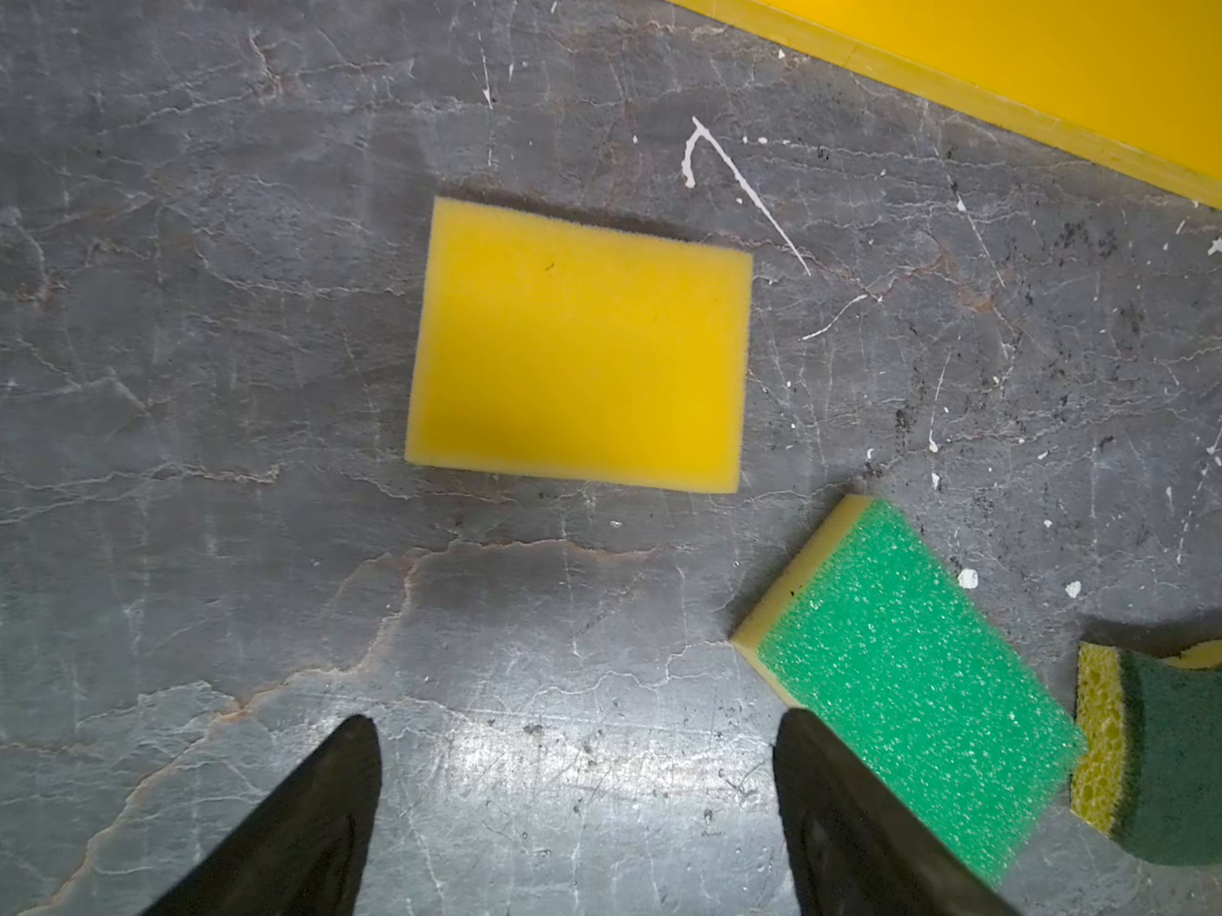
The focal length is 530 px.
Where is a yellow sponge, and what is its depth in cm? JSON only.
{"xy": [578, 343], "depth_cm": 15.4}
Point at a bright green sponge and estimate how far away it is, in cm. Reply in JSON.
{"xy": [904, 687], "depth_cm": 17.7}
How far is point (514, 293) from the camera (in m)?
0.151
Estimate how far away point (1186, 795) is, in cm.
19.1
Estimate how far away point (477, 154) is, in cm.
18.2
